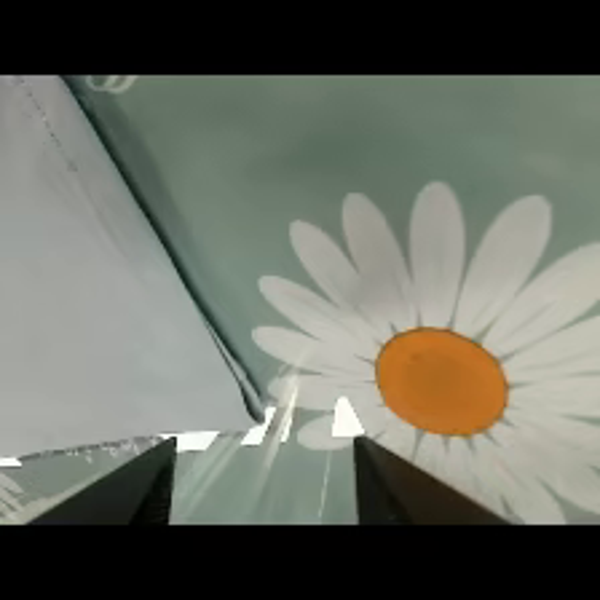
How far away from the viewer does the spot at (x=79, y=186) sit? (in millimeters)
The depth is 206 millimeters.

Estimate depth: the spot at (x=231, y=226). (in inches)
The depth is 7.4 inches.

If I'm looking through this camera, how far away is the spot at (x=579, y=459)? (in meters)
It's 0.174 meters away.

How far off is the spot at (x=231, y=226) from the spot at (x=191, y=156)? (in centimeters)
I'd say 2.3 centimeters.

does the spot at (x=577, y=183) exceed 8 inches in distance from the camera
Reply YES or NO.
NO

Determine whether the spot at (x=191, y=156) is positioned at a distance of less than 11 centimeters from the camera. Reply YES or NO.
NO

